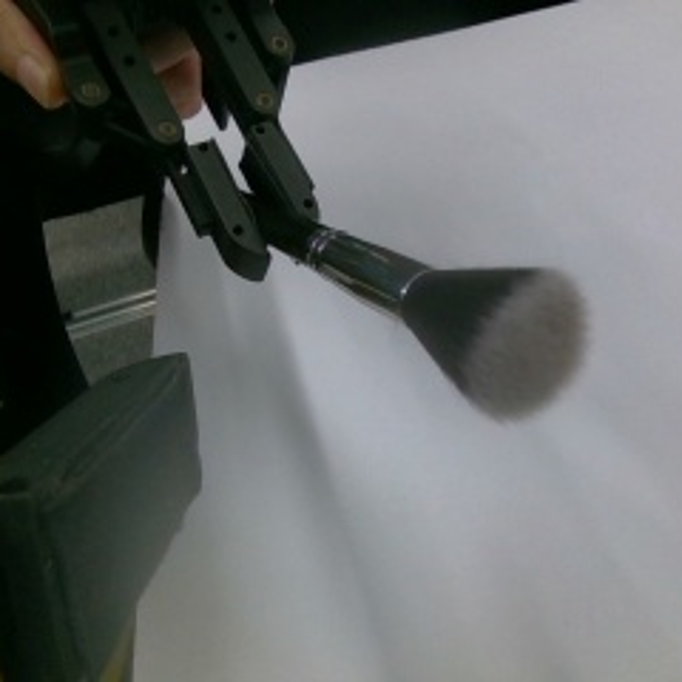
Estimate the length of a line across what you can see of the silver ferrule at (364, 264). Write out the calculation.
Actual span ≈ 1.1 cm
Edges: (351, 292), (373, 246)
Apparent span = √((373 − 351)² + (292 − 246)²) = 51 px
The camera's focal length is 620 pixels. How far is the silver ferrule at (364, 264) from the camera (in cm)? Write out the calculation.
Depth = focal length × actual span / apparent span = 620 × 1.1 / 51 = 13.4 cm
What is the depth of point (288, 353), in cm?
27.1
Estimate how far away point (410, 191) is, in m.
0.347
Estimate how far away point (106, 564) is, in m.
0.067
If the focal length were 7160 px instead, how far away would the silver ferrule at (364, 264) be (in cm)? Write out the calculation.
Depth = focal length × actual span / apparent span = 7160 × 1.1 / 51 = 154.4 cm
